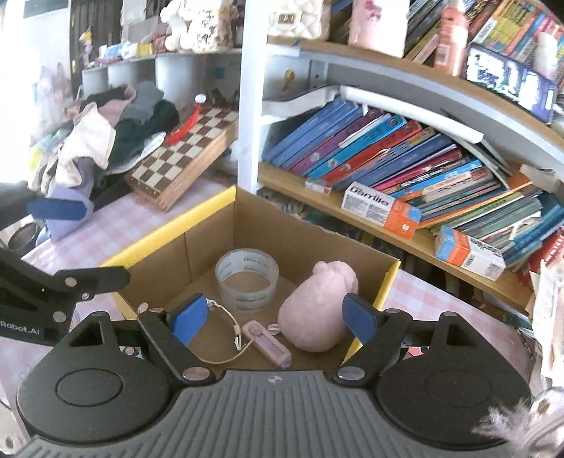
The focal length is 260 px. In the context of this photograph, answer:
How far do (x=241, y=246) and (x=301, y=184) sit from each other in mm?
210

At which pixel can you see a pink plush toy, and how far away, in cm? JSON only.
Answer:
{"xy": [317, 306], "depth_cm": 26.5}

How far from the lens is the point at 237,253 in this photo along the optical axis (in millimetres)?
365

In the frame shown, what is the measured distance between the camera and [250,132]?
48.1 cm

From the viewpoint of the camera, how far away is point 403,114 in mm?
298

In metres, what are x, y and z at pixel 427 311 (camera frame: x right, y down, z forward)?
(0.247, 0.123, 0.356)

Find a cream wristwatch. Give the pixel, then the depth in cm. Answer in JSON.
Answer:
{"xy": [237, 332], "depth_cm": 30.6}

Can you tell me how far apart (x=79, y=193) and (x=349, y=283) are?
1.706 feet

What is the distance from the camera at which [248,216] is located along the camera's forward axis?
370 mm

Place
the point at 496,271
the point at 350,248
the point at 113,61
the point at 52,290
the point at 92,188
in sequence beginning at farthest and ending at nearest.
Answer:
the point at 113,61, the point at 92,188, the point at 496,271, the point at 350,248, the point at 52,290

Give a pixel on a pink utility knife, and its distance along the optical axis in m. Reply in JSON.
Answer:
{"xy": [270, 343], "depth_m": 0.289}

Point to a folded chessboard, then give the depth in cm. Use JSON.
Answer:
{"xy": [186, 155], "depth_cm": 50.4}

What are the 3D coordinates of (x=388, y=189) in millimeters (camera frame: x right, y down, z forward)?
(221, -86, 464)

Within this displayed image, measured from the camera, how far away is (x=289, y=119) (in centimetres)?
55.2

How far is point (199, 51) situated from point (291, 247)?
1.409ft

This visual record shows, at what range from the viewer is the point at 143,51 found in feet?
2.055

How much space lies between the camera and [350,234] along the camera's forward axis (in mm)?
583

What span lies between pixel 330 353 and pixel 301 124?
1.514 ft

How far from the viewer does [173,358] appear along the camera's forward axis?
5.9 cm

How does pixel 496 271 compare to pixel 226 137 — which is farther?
pixel 226 137

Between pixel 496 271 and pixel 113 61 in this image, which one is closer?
pixel 496 271
